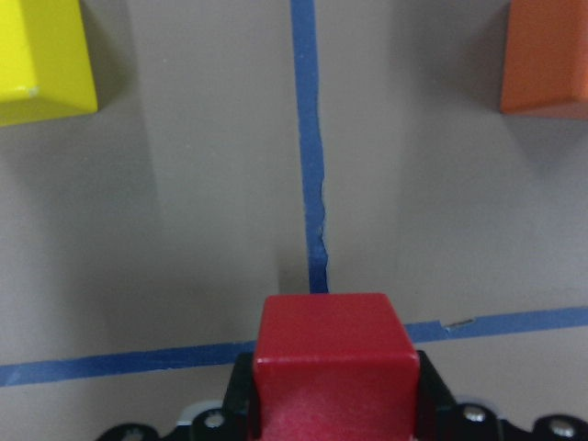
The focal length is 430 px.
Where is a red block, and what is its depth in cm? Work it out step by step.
Location: (335, 365)
Edges: (254, 367), (418, 367)
Size in pixels = 418 - 254 = 164 px
Real size: about 5.0 cm
Depth = focal length * real size / size in pixels = 430 * 5.0 / 164 = 13.1 cm
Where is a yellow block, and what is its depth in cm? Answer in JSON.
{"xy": [46, 71], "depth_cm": 13.3}
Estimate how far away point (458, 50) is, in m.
0.180
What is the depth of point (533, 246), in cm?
19.5
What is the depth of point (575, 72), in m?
0.137
